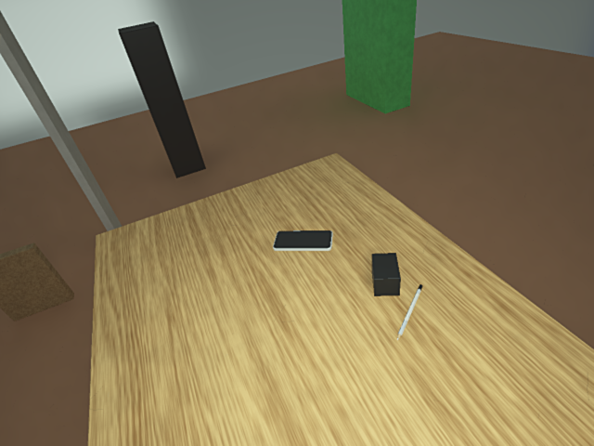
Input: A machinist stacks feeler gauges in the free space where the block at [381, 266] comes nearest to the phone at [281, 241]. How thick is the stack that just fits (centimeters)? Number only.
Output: 11.2
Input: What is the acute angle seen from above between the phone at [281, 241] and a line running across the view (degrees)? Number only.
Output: 8
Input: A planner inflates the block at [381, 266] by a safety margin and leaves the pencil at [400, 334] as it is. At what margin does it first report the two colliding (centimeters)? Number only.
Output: 2.6
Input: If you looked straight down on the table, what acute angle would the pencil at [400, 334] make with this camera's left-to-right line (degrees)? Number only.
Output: 58
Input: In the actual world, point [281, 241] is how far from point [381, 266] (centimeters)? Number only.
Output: 26.8
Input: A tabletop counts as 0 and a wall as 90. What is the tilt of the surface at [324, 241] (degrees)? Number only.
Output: 0
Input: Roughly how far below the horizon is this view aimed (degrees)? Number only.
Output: 38
